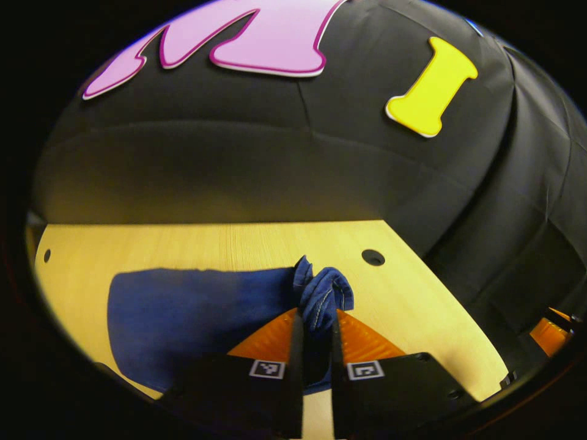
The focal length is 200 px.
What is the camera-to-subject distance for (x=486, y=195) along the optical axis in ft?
1.393

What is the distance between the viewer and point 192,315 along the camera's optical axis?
157 millimetres

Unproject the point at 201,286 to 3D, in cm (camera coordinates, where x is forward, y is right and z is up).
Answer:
(19.2, -10.6, -8.3)

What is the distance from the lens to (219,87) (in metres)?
0.158

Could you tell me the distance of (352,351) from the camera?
0.066m

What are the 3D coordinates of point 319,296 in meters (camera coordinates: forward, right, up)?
(0.120, 0.016, -0.057)

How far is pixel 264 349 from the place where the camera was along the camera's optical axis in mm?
70

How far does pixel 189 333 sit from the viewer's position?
13.7 cm

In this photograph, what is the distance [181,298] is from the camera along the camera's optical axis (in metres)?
0.171

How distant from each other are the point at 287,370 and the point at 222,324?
5.35 inches

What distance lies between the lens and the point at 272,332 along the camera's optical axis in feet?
0.290

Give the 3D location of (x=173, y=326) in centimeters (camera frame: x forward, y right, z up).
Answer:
(13.6, -12.2, -11.4)

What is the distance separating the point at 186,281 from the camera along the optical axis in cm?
19.2

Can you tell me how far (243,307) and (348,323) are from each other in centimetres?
12.7
